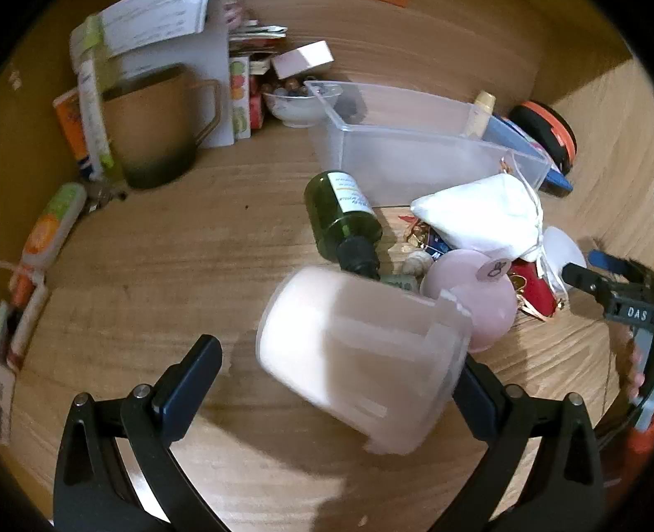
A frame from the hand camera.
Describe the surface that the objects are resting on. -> a light wood-grain surface
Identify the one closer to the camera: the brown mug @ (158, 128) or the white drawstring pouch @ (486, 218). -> white drawstring pouch
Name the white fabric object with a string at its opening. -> a drawstring pouch
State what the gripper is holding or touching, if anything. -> a translucent plastic container
